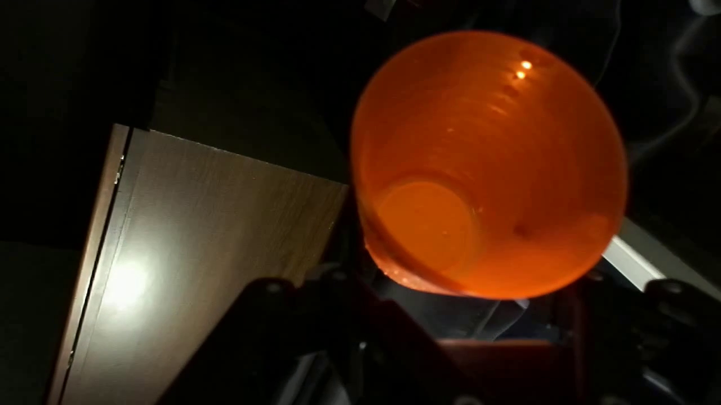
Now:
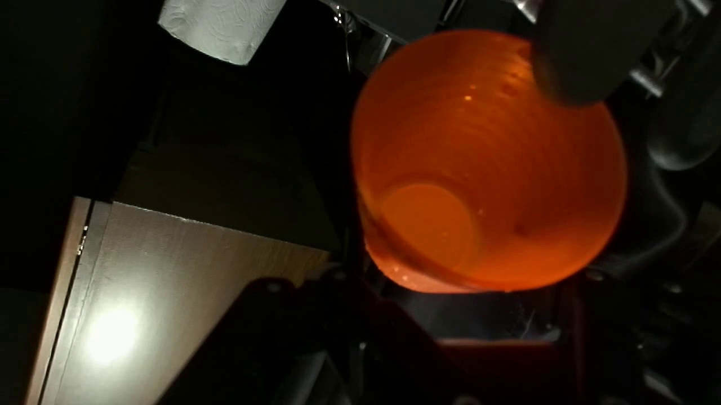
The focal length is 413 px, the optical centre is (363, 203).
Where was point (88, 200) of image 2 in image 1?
[126, 127]
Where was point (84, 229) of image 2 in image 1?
[122, 158]
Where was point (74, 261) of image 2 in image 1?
[112, 189]
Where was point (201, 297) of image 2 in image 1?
[230, 227]
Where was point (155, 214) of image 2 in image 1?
[188, 143]
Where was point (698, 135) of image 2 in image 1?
out of view
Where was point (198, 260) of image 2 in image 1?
[227, 190]
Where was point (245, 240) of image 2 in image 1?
[272, 172]
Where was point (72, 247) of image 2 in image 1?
[111, 175]
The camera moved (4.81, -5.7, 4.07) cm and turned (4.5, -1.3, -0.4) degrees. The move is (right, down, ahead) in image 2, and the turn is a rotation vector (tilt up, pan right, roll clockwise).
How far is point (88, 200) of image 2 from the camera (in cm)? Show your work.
In image 1: (126, 127)
Lens distortion: small
Without the rotation = (126, 127) rotated by (-4.5, 1.3, 0.4) degrees = (141, 159)
Disparity in x = 141 - 88 = 53 px
Pixels from centre = 141 - 363 = -222 px
Depth = (focal length * move right - pixels from centre * move ahead) / disparity = (413 * 4.81 - (-222) * 4.07) / 53 = (1986.53 - (-903.54)) / 53 = 2890.07 / 53 = 54.5 cm
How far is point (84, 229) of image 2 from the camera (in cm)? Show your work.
In image 1: (122, 158)
Lens distortion: small
Without the rotation = (122, 158) rotated by (-4.5, 1.3, 0.4) degrees = (136, 189)
Disparity in x = 136 - 84 = 52 px
Pixels from centre = 136 - 363 = -227 px
Depth = (focal length * move right - pixels from centre * move ahead) / disparity = (413 * 4.81 - (-227) * 4.07) / 52 = (1986.53 - (-923.89)) / 52 = 2910.42 / 52 = 56.0 cm
